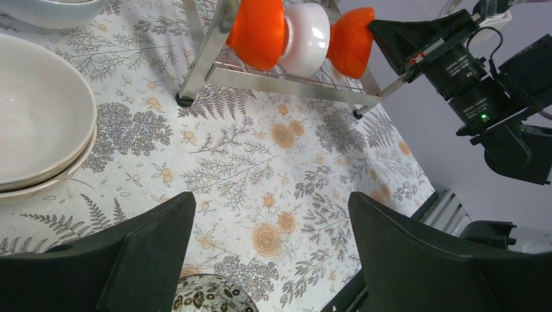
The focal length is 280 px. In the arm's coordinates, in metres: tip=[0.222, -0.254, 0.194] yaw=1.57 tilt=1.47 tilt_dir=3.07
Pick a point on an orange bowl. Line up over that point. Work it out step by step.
Orange bowl: at (256, 37)
Spot straight below the gripper: (173, 260)
Gap right in the image ≈ 0.023 m
Gap up in the image ≈ 0.257 m
Image right, in the arm's axes = (cos(yaw), sin(yaw)) = (cos(1.57), sin(1.57)) = (0.001, 1.000)
Image up, in the arm's axes = (-sin(yaw), cos(yaw)) = (-1.000, 0.001)
Move = gap right × image right + gap up × image up = 0.023 × (0.001, 1.000) + 0.257 × (-1.000, 0.001) = (-0.257, 0.023) m
New position = tip + move = (0.222, -0.254) + (-0.257, 0.023) = (-0.035, -0.231) m
Distance to move = √((-0.257)² + 0.023²) = 0.258 m
Already lined up (within 0.02 m)? 0.258 ≥ 0.02, so no
